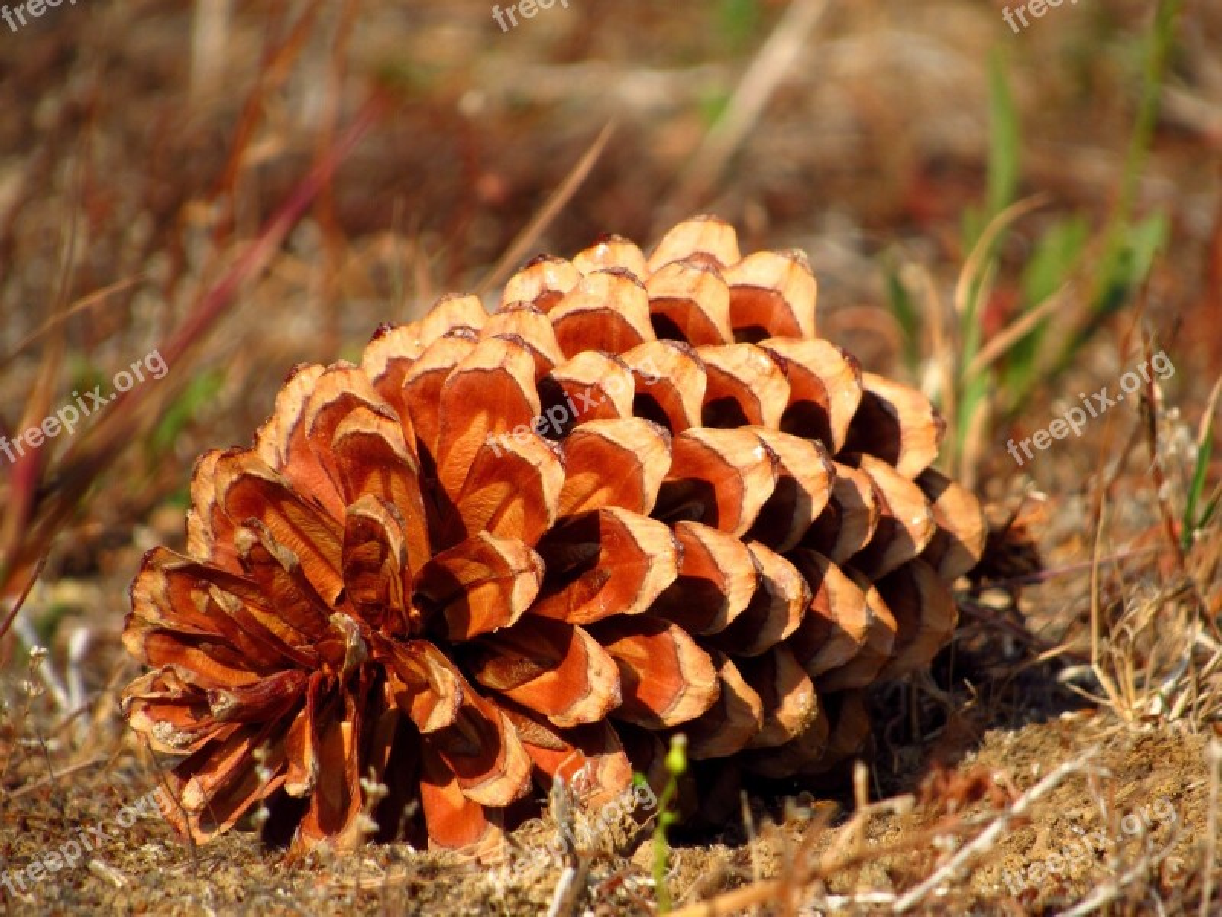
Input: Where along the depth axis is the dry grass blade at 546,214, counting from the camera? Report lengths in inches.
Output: 9.5 in
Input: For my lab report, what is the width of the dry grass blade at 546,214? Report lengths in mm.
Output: 2 mm
